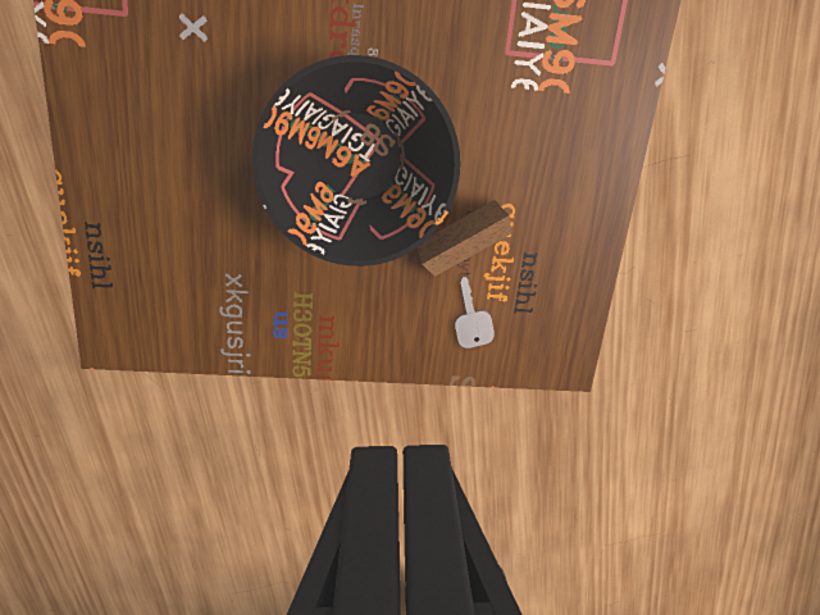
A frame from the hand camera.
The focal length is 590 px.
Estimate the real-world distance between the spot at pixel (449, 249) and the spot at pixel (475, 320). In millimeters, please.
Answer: 81mm
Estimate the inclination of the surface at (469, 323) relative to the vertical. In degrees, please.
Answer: 90 deg
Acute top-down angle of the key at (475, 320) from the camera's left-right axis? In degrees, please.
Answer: 77 deg
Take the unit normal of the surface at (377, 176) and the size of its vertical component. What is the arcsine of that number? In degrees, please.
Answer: 90 deg
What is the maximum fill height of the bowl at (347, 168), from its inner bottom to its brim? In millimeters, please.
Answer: 41mm
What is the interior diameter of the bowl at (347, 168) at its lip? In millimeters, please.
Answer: 109mm
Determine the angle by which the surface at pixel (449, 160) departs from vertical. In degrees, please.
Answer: 37 deg
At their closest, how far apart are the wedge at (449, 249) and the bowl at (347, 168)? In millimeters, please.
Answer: 10mm
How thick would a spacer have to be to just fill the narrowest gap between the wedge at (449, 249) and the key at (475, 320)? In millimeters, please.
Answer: 10mm
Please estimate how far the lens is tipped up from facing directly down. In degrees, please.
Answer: 22 deg
